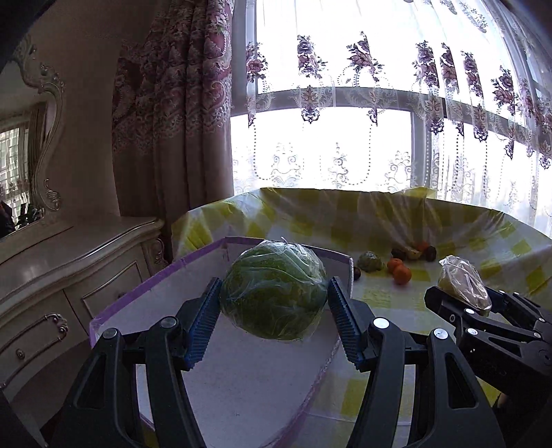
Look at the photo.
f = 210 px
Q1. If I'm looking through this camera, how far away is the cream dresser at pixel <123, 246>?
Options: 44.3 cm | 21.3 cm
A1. 44.3 cm

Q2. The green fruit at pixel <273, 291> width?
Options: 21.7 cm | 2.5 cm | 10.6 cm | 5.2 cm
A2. 5.2 cm

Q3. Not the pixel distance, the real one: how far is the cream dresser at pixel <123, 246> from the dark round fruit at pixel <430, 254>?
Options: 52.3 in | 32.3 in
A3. 32.3 in

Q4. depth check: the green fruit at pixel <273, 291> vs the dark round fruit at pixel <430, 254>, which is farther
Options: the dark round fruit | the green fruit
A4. the dark round fruit

